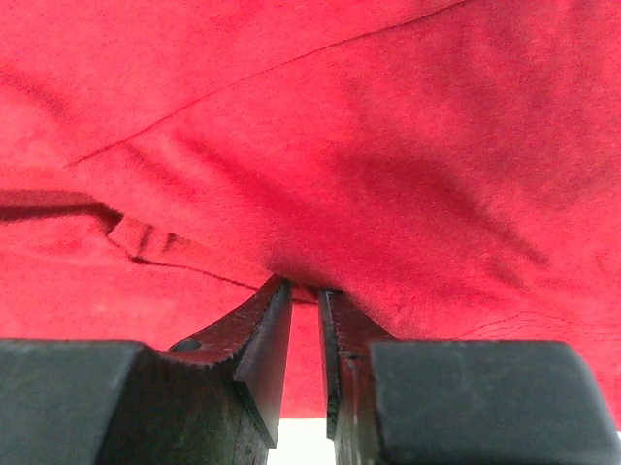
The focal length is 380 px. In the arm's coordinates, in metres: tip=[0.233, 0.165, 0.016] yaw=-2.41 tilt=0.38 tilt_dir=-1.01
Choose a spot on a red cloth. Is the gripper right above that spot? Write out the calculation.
Red cloth: pixel (412, 155)
Where the gripper would land: (304, 277)
Gap right in the picture ≈ 0.034 m
Gap up in the picture ≈ 0.053 m
Picture right, in the arm's axes = (cos(yaw), sin(yaw)) = (cos(-2.41), sin(-2.41)) = (-0.744, -0.668)
Picture up, in the arm's axes = (-sin(yaw), cos(yaw)) = (0.668, -0.744)
Move = gap right × picture right + gap up × picture up = 0.034 × (-0.744, -0.668) + 0.053 × (0.668, -0.744) = (0.010, -0.062) m
Target = tip + move = (0.233, 0.165) + (0.010, -0.062) = (0.243, 0.103) m
Length of the move = √(0.010² + (-0.062)²) = 0.063 m
Lined up (within 0.02 m)? 0.063 ≥ 0.02, so no
